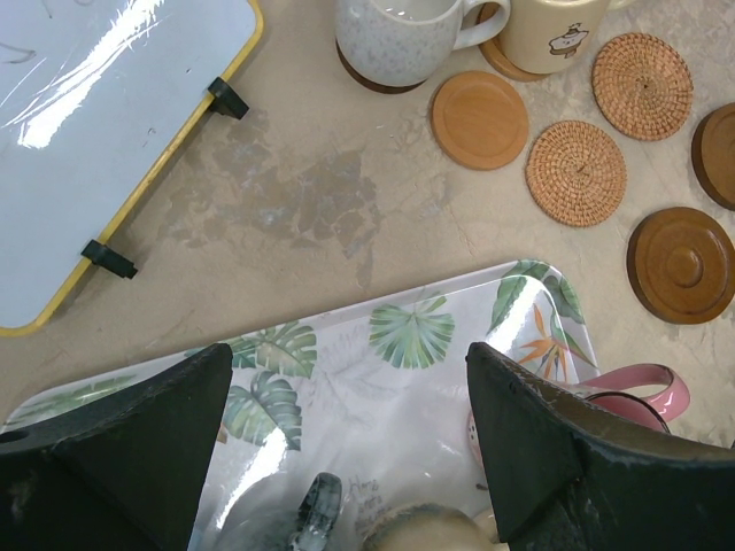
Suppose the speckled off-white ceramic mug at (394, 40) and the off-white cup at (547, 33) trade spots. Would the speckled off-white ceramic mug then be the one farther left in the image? no
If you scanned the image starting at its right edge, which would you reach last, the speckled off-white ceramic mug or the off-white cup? the speckled off-white ceramic mug
